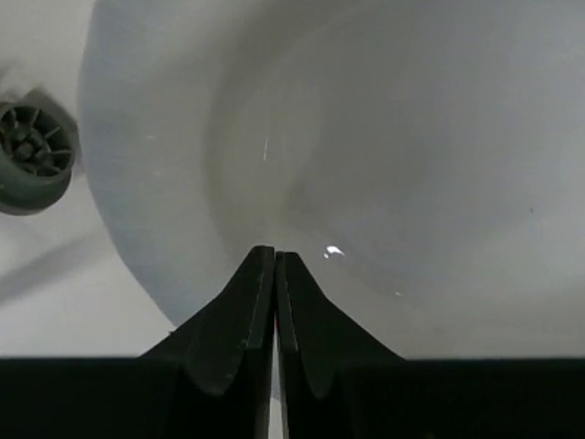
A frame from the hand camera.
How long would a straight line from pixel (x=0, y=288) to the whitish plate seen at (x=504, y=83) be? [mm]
Roughly 225 mm in a straight line.
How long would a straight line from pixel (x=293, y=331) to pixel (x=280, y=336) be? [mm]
Roughly 3 mm in a straight line.
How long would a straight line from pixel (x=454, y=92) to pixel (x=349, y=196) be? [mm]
Roughly 42 mm in a straight line.
